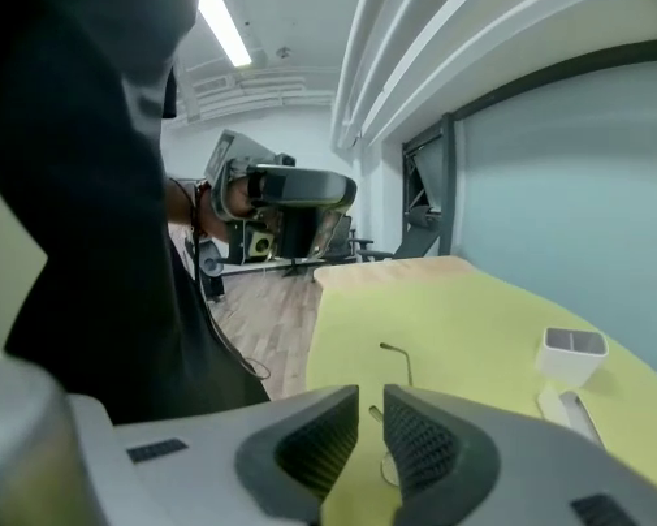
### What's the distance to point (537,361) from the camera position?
8.4 in

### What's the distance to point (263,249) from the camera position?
9.0 in

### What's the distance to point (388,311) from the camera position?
20.0 in

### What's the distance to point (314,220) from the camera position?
8.2 in

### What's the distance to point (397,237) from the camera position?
93.8 in

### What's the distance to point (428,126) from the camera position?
59.1 in

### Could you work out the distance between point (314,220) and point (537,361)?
18.4 in

